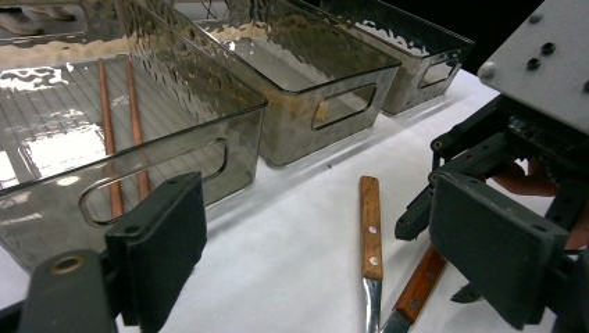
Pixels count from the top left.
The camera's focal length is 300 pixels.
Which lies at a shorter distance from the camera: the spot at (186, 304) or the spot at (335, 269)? the spot at (186, 304)
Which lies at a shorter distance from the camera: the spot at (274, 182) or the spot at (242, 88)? the spot at (242, 88)
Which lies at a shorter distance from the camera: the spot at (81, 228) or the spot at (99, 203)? the spot at (81, 228)
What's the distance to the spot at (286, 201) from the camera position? about 0.240m
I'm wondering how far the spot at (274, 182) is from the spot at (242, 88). about 0.081m
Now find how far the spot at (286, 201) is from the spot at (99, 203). about 0.132m
